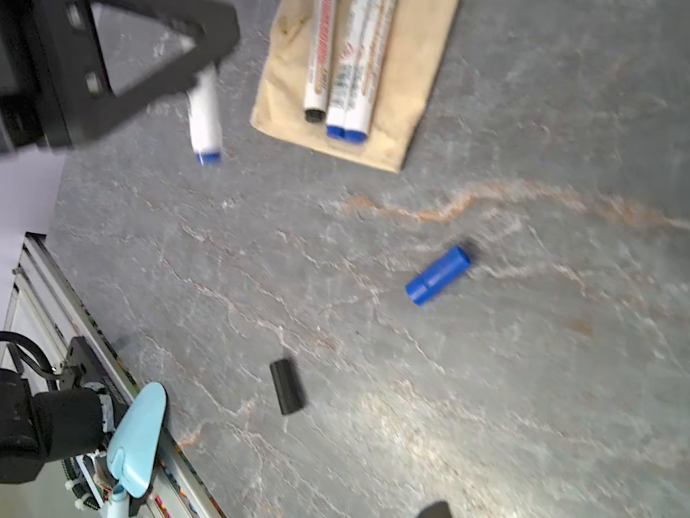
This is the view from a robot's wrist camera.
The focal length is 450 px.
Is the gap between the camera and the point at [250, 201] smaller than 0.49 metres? yes
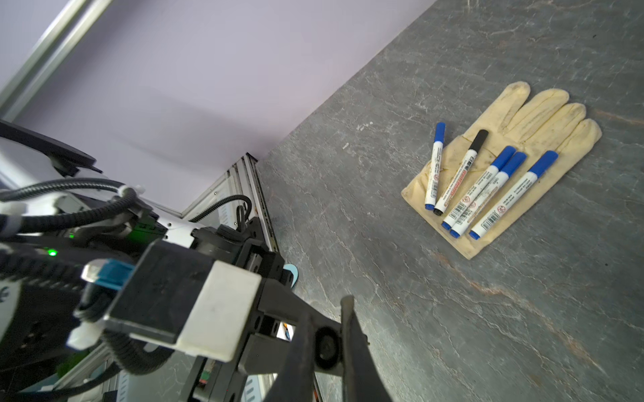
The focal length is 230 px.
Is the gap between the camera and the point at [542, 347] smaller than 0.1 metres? no
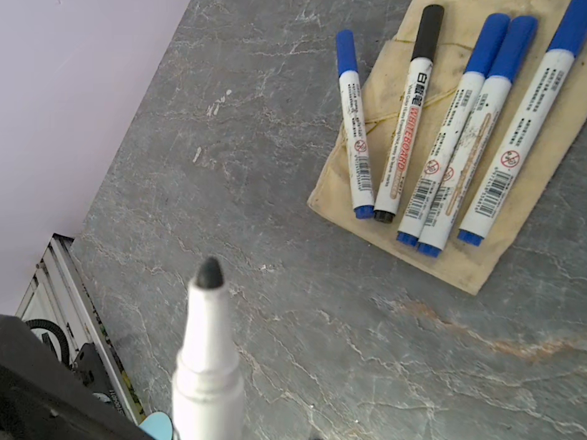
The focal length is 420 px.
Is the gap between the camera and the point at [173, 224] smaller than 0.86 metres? yes
